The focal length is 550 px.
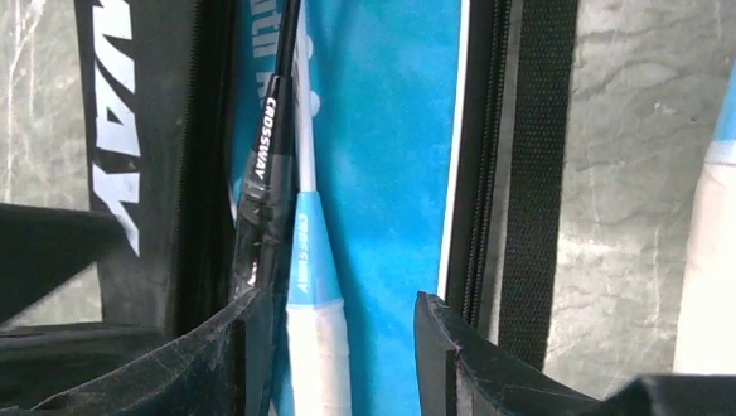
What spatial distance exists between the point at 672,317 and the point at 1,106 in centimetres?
46.1

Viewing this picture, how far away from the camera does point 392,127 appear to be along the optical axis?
21.8 cm

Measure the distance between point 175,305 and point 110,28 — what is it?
0.146 metres

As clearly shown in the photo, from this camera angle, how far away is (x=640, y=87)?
0.596 feet

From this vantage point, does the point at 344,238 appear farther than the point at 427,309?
Yes

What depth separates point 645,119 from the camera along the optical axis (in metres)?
0.182

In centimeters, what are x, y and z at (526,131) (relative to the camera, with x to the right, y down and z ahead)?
(5.8, -2.8, 20.1)

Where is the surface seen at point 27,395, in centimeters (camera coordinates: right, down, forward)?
(-8.5, 4.7, 13.2)

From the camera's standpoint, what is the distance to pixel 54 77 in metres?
0.369

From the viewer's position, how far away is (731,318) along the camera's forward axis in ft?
0.511

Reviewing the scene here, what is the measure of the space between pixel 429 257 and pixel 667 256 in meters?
0.083

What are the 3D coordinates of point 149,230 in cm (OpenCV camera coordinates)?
(-11.4, 1.2, 28.4)

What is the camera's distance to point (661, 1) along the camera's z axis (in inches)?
6.93

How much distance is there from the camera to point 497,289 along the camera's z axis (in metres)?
0.215

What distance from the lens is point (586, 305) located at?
0.200 m

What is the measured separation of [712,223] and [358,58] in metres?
0.138

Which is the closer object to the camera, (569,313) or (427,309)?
(427,309)

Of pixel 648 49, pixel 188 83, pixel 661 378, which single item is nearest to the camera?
pixel 661 378

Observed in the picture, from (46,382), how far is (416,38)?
0.537ft

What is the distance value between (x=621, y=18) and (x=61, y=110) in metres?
0.348

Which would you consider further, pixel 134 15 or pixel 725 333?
pixel 134 15

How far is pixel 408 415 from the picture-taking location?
0.225m

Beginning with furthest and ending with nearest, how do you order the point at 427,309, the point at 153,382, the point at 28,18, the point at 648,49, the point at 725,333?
the point at 28,18 → the point at 648,49 → the point at 725,333 → the point at 427,309 → the point at 153,382
